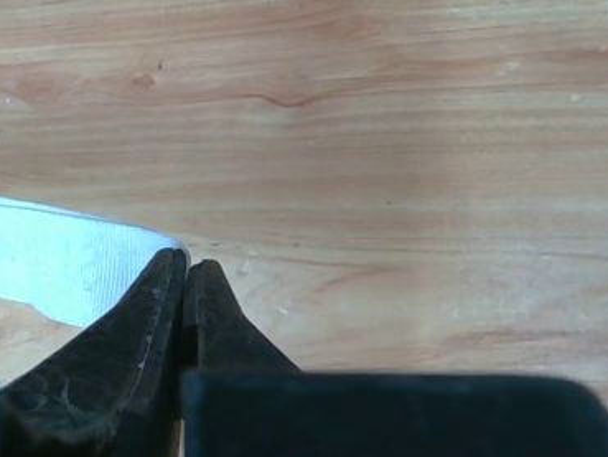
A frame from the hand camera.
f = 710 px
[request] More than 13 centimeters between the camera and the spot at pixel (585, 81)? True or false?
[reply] True.
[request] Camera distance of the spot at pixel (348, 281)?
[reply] Close to 25.7 centimeters.
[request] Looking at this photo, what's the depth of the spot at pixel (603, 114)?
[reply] 24.1 centimeters, roughly.
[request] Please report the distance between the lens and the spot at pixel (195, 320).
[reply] I'd estimate 10.2 centimeters.
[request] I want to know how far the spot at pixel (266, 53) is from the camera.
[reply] Close to 26.3 centimeters.
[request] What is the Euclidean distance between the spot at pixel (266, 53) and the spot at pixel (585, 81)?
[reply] Just about 11.0 centimeters.
